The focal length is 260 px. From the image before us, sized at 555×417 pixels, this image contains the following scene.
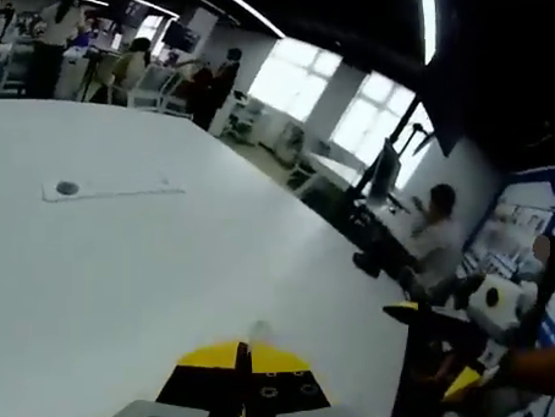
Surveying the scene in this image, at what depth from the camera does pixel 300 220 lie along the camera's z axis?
72.6cm

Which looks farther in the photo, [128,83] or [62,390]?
[128,83]

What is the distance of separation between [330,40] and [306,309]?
5.297 meters

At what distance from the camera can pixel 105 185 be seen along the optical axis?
0.387 meters

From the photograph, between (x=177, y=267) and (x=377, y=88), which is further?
(x=377, y=88)

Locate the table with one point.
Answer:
[61, 269]

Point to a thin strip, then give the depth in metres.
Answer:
[122,195], 0.393 metres

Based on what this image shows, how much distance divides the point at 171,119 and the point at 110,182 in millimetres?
684

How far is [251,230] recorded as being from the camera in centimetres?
53.1

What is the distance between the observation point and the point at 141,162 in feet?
1.734

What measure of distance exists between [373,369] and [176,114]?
315.8cm

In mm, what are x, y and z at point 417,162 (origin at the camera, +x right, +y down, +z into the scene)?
(2497, -834, 4061)

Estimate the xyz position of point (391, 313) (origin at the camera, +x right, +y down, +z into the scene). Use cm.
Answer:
(15.3, 13.3, 29.5)

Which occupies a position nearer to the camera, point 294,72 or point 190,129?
point 190,129

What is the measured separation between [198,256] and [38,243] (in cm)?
23.8

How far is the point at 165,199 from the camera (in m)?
0.455

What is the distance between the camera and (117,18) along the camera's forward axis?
198.6 cm

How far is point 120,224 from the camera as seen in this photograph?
333 mm

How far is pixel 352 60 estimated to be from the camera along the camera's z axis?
174.94 inches
